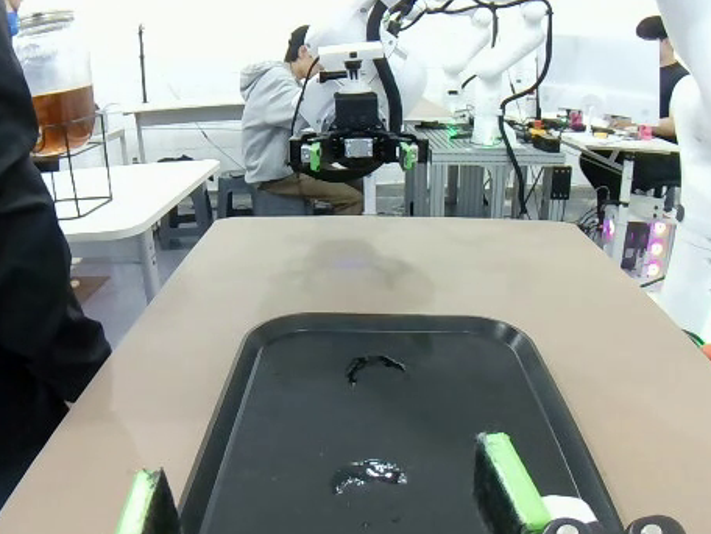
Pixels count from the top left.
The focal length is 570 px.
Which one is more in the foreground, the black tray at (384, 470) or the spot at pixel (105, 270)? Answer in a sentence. The black tray at (384, 470) is nearer.
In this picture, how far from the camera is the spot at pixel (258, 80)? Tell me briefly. 240 centimeters or so.
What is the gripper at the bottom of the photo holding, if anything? Nothing, its fingers are open.
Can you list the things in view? There is a tray with wet-looking marks on a table, robot arms, grippers, people, other tables and a glass jar of amber liquid.
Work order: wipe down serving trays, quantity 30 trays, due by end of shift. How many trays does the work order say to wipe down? 30 trays
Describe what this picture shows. A robot's gripper is over a dark tray on a tan table in a bright workspace, with another robot arm facing it and people in the background.
